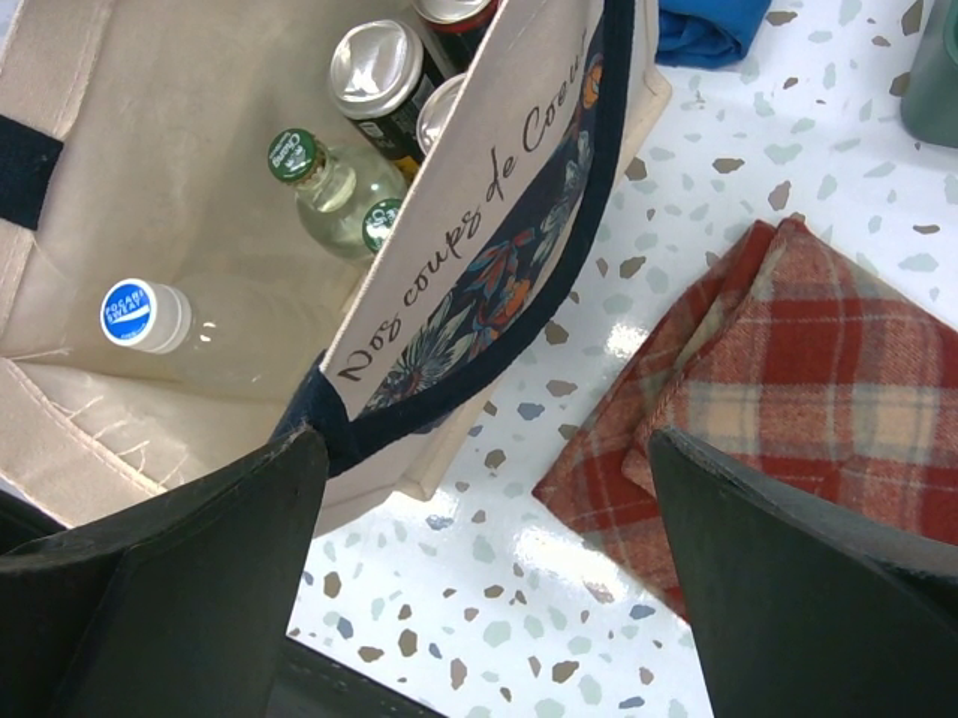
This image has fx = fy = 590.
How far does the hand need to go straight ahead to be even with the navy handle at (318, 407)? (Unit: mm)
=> Approx. 21 millimetres.
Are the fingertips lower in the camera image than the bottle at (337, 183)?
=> Yes.
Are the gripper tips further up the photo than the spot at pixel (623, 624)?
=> Yes.
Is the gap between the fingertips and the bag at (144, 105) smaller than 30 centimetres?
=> Yes
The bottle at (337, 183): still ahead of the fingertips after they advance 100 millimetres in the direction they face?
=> Yes
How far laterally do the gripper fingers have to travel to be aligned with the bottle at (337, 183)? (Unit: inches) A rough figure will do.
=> 3 inches left to line up with the bottle at (337, 183).
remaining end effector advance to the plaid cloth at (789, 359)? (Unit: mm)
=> Approximately 136 millimetres.
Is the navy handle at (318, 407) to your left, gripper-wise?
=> Yes
